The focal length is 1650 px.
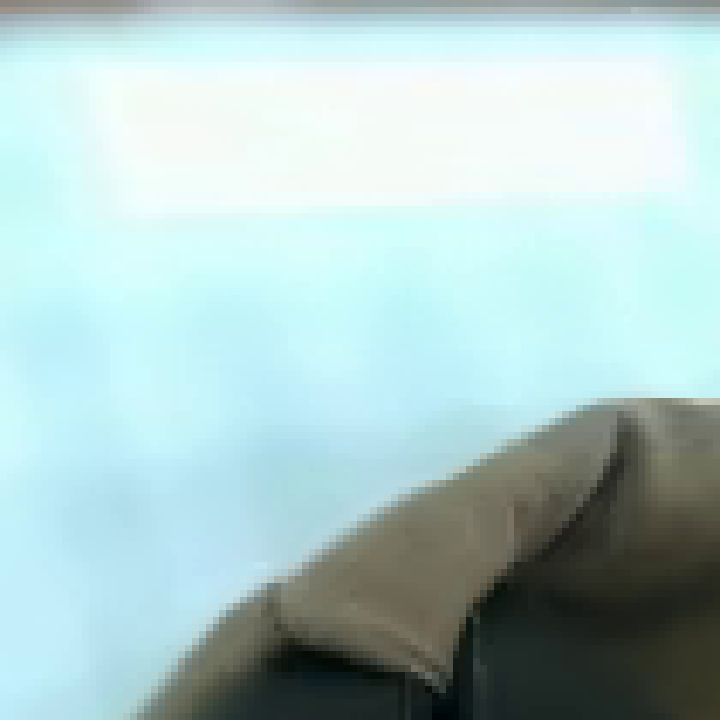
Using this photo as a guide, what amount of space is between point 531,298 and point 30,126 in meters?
0.226

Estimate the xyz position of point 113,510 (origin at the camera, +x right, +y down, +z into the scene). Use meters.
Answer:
(-0.089, 0.055, 0.606)

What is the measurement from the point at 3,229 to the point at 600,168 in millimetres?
291

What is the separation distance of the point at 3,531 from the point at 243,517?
0.291 ft

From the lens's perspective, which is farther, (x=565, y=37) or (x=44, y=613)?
(x=565, y=37)

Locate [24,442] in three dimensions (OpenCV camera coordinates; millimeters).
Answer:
(-122, 30, 609)

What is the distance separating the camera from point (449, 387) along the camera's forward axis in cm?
68.9

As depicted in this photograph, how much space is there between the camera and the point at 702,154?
817mm

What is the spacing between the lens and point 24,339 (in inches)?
24.95

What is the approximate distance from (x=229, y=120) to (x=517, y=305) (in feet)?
0.492

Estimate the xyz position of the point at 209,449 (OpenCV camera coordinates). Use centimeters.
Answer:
(-5.7, 3.4, 63.4)

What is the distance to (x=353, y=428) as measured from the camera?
0.662 meters

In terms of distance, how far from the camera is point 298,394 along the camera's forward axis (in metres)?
0.662

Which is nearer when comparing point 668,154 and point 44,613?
point 44,613

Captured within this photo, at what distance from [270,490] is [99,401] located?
0.073m

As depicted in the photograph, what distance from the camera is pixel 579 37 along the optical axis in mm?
830

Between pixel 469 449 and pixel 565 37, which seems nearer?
pixel 469 449

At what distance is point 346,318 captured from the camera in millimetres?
692

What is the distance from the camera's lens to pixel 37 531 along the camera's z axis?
23.29 inches

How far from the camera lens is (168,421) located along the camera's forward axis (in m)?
0.635

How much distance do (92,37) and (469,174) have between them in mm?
179
